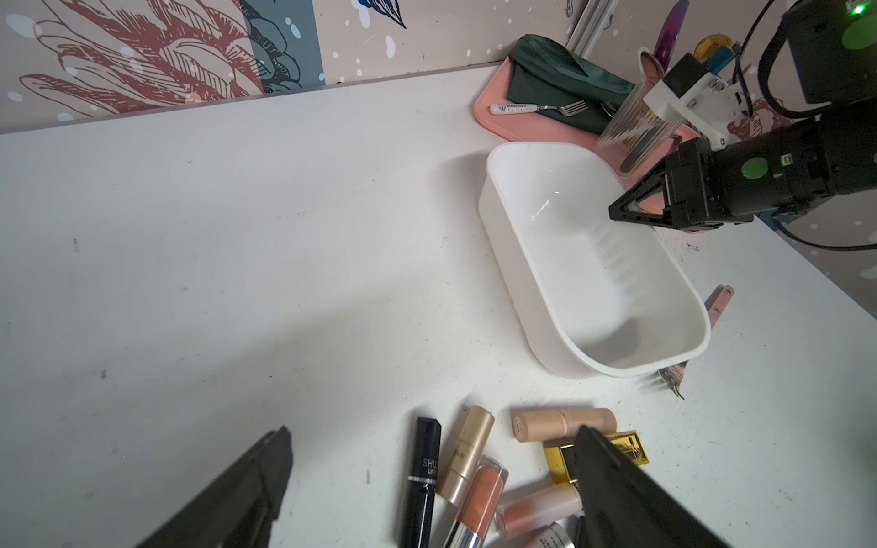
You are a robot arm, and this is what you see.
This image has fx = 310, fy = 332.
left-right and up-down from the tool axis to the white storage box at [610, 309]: 196 mm right and 103 mm down
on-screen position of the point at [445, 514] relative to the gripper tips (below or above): below
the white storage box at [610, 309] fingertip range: 313 mm
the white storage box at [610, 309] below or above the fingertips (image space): above
